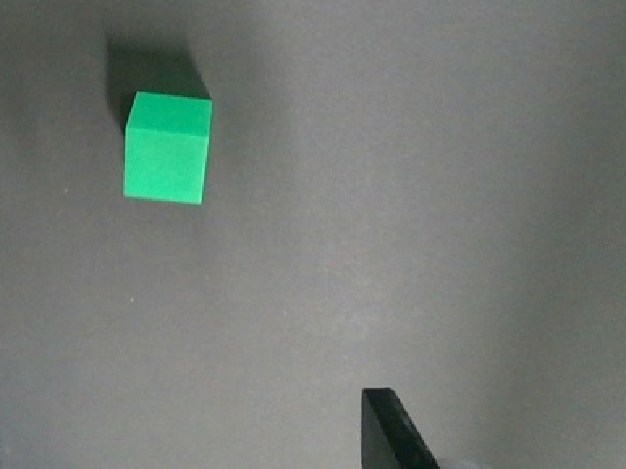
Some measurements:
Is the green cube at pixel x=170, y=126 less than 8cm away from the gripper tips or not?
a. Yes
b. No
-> b
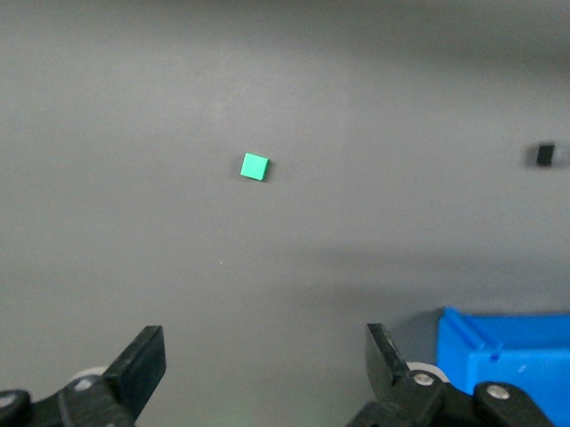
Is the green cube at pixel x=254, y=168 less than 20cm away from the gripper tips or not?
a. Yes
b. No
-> b
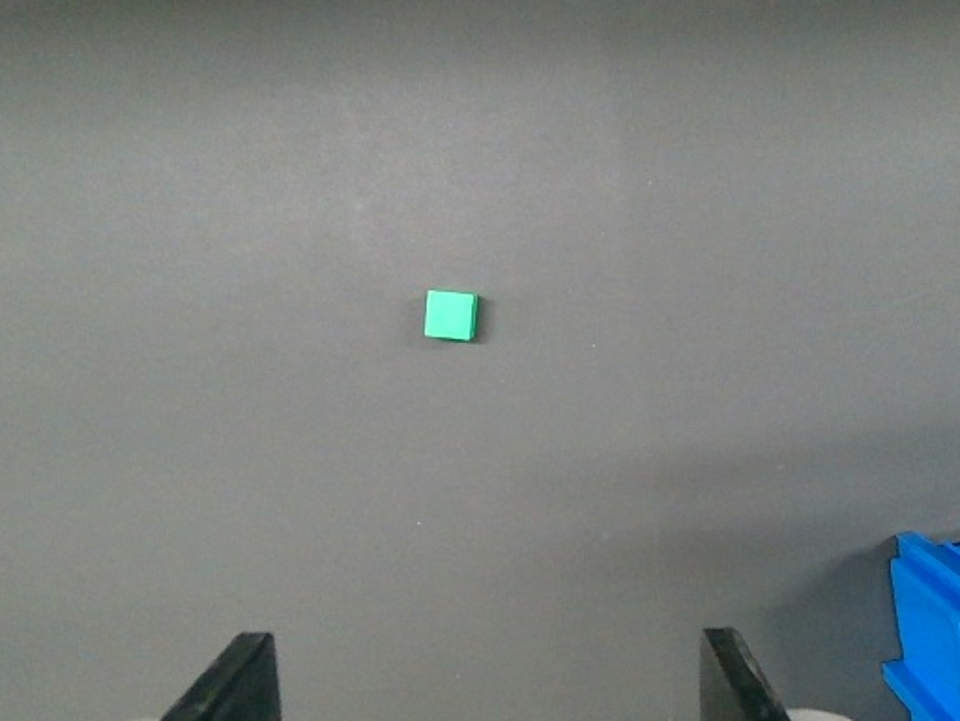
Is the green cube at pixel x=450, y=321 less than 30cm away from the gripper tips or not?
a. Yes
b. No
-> b
